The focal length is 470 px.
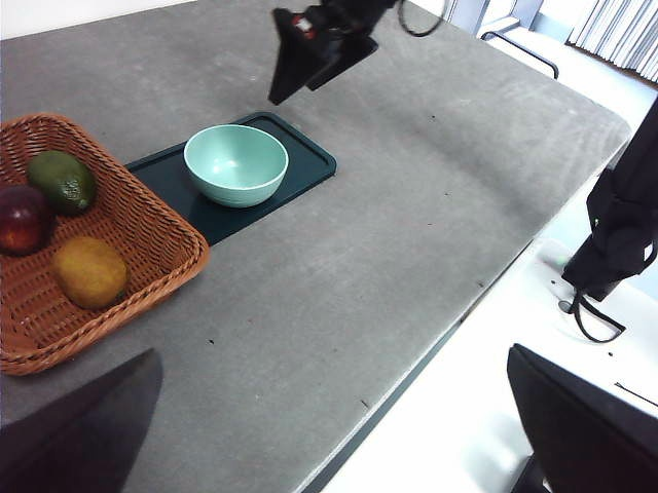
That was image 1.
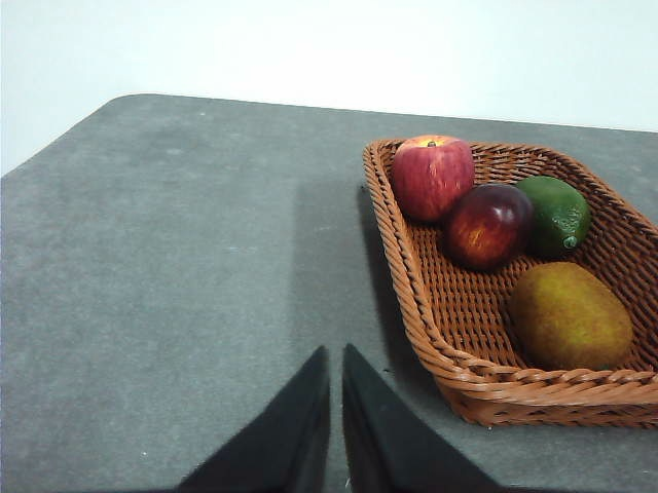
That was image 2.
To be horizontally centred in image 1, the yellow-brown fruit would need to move right.
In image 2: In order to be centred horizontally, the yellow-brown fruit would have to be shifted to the left.
